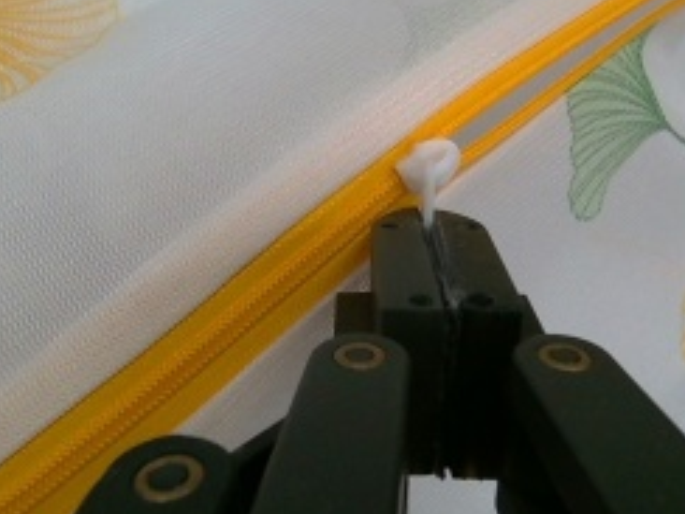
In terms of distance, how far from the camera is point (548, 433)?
6.2 cm

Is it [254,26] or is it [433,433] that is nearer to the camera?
[433,433]

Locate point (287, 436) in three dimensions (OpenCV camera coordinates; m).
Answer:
(-0.005, 0.018, 0.062)

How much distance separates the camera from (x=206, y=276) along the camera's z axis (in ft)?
0.36

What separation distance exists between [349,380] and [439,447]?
0.93 inches

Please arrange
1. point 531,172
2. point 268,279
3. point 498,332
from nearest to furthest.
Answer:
point 498,332, point 268,279, point 531,172

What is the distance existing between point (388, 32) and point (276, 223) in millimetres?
61

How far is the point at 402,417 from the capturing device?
0.06 meters

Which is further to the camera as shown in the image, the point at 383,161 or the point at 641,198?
the point at 641,198

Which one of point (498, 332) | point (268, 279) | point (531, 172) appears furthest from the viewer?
point (531, 172)

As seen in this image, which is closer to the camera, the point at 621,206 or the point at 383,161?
the point at 383,161

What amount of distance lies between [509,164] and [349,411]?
0.385ft

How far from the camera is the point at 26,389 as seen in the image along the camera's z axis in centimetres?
9.6

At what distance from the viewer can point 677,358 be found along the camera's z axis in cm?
18.3

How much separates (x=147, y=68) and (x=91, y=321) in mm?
60

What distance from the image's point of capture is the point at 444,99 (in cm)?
14.9

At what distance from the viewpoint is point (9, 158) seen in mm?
120

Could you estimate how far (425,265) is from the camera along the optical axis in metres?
0.09

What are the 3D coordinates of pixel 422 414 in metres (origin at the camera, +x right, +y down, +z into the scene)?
(0.011, 0.022, 0.083)

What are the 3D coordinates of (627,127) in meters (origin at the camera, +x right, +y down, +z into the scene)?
(0.087, -0.039, 0.182)

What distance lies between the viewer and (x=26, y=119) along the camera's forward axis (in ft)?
0.40

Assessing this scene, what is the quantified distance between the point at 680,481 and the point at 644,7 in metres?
0.18

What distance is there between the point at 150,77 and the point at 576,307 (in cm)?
12.5
